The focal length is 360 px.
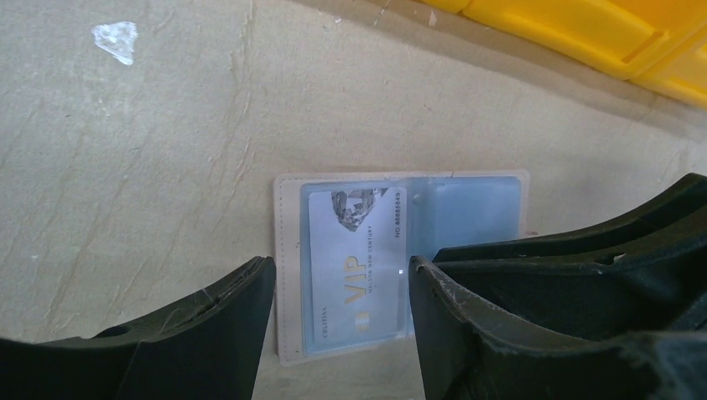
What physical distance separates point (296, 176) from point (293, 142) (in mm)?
17

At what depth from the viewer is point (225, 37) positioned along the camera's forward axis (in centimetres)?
16.2

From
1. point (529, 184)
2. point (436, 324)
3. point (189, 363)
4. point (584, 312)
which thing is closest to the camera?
point (189, 363)

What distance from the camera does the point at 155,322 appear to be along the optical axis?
0.077 meters

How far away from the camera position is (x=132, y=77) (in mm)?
153

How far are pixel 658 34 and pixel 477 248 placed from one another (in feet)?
0.478

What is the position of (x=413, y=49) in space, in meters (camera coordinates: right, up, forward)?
(0.030, 0.083, 0.192)

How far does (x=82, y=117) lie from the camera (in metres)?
0.149

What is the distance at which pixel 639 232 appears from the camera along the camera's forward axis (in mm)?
144

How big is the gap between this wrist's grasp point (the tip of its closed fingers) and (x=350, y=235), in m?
0.048

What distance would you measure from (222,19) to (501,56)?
0.154 m

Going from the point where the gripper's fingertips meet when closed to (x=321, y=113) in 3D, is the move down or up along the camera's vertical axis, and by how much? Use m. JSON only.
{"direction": "up", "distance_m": 0.070}

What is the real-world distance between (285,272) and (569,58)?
218mm

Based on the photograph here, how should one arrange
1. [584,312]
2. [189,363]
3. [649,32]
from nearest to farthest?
[189,363] → [584,312] → [649,32]

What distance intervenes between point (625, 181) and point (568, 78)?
95mm

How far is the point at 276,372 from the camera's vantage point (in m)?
0.197

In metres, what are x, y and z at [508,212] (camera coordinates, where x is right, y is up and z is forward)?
(0.096, -0.005, 0.228)

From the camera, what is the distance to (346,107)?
0.607 ft

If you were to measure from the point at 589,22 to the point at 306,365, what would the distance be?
0.232 meters

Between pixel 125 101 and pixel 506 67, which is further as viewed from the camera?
pixel 506 67

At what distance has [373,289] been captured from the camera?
20.4 cm

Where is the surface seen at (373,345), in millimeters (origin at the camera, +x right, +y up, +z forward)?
(8, -83, 210)

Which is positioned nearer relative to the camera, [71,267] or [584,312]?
[584,312]

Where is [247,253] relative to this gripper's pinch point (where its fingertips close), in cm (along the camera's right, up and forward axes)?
(-4.9, 0.0, 3.3)

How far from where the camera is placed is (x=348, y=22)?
0.178 meters

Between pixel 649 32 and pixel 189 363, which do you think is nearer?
pixel 189 363

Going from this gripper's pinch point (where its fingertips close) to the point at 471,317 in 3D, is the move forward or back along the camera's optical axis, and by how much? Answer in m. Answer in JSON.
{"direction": "back", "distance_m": 0.067}
